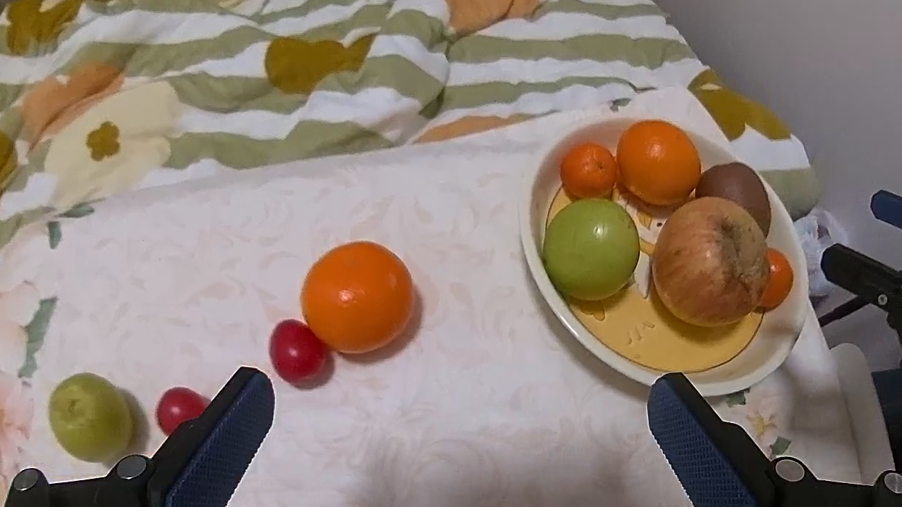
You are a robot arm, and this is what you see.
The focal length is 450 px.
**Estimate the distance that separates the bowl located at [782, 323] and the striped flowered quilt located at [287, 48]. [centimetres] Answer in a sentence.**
The segment joining the bowl located at [782, 323] and the striped flowered quilt located at [287, 48] has a length of 69.5 centimetres.

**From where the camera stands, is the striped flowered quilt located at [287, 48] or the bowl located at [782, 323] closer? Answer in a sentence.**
Comparing how far the striped flowered quilt located at [287, 48] and the bowl located at [782, 323] are from the camera, the nearer is the bowl.

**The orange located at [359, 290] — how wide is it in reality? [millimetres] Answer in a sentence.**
Side to side, the width of the orange located at [359, 290] is about 57 millimetres.

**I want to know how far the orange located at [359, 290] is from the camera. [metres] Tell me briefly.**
The depth of the orange located at [359, 290] is 0.208 metres.

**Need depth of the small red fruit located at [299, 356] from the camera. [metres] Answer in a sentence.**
The estimated depth of the small red fruit located at [299, 356] from the camera is 0.207 metres.

